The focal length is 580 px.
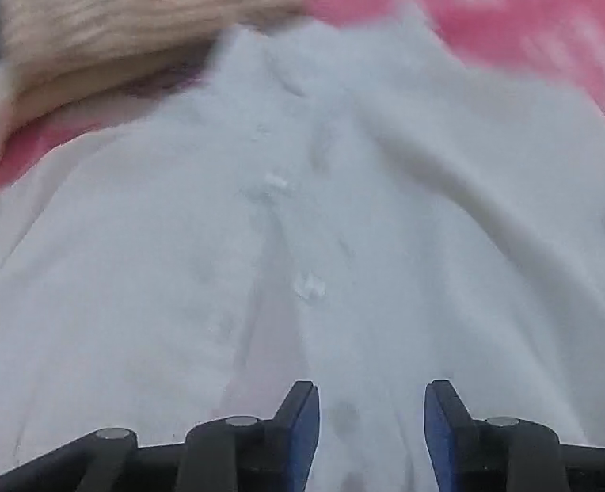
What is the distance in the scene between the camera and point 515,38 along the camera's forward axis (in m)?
0.34

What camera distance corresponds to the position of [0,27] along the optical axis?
1.235 ft

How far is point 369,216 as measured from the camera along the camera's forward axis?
25.4 centimetres

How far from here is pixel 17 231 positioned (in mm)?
341

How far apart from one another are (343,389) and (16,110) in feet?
1.18

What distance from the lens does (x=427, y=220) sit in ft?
0.79

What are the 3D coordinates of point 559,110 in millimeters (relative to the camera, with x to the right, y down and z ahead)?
(113, -61, 240)

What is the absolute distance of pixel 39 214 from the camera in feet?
1.13

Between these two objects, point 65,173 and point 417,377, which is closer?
point 417,377

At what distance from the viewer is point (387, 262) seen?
0.768ft

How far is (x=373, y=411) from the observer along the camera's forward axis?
0.19 m

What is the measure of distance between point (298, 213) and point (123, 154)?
146mm

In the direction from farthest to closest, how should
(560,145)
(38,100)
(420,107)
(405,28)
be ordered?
1. (38,100)
2. (405,28)
3. (420,107)
4. (560,145)

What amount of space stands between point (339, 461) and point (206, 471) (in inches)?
4.48

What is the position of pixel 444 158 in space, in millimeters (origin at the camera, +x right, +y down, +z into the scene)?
(63, -39, 255)

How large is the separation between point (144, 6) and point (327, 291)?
28.0 centimetres

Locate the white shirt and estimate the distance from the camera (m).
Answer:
(378, 266), 0.234 m

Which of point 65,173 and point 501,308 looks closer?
point 501,308
